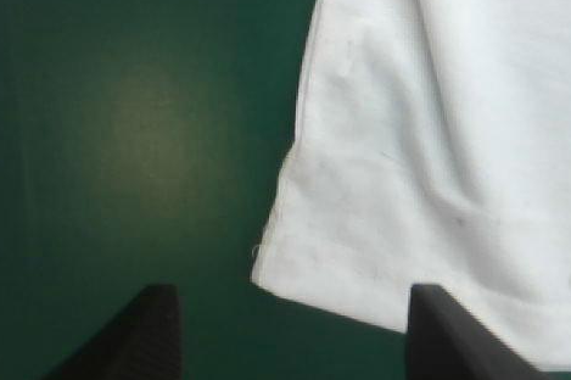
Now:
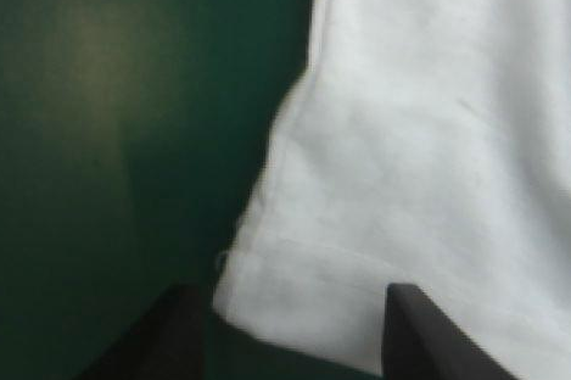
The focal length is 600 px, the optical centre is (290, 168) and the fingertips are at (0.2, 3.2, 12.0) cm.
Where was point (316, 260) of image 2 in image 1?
[309, 248]
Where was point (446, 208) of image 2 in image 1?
[380, 214]
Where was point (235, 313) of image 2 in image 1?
[264, 281]
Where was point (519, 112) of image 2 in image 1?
[412, 156]
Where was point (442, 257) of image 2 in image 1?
[381, 242]
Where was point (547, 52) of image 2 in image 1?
[420, 124]
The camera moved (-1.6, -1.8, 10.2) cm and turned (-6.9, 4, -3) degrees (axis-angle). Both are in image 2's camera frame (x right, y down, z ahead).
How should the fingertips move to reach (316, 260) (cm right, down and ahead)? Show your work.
Same point in image 1: (309, 248)
Lens distortion: small
Without the rotation = (309, 248) rotated by (6.9, -4, 3) degrees = (265, 175)
Parallax in y = 175 - 260 = -85 px
Pixels from centre = 175 - 168 = 7 px
Depth = (focal length × move down - pixels from centre × move ahead) / parallax = (600 × (-1.8) - 7 × 10.2) / (-85) = (-1080 - 71.4) / (-85) = -1151.4 / (-85) = 13.5 cm
Right of the camera = (x - centre x) × depth / focal length = (316 - 290) × 13.5 / 600 = 0.6 cm
Down from the camera = (y - centre y) × depth / focal length = (260 - 168) × 13.5 / 600 = 2.1 cm
From the fingertips = (right, down, depth) - fingertips = (0.6, 2.1, 13.5) - (0.2, 3.2, 12.0) = (0.4, -1.1, 1.5) cm
If I closed now, would that point be between the fingertips? no
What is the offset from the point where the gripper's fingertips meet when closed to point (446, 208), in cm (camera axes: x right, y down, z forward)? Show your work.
Same point in image 1: (380, 214)
Lens distortion: small
Without the rotation = (380, 214) rotated by (6.9, -4, 3) degrees = (337, 145)
Parallax in x = 337 - 446 = -109 px
Pixels from centre = 337 - 290 = 47 px
Depth = (focal length × move right - pixels from centre × move ahead) / parallax = (600 × (-1.6) - 47 × 10.2) / (-109) = (-960 - 479.4) / (-109) = -1439.4 / (-109) = 13.2 cm
Right of the camera = (x - centre x) × depth / focal length = (446 - 290) × 13.2 / 600 = 3.4 cm
Down from the camera = (y - centre y) × depth / focal length = (208 - 168) × 13.2 / 600 = 0.9 cm
From the fingertips = (right, down, depth) - fingertips = (3.4, 0.9, 13.2) - (0.2, 3.2, 12.0) = (3.2, -2.3, 1.2) cm
If I closed now, would that point be between the fingertips? no
